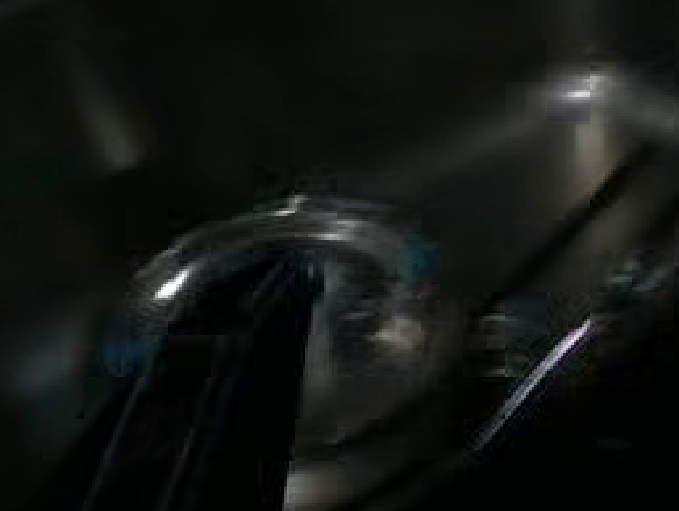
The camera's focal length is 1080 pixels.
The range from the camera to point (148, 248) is 49.9 cm.
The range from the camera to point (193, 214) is 50.3 cm.
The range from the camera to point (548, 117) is 59.2 cm.
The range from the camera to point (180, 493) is 7.7 cm.
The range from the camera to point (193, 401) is 8.4 cm.
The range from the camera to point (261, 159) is 51.0 cm.
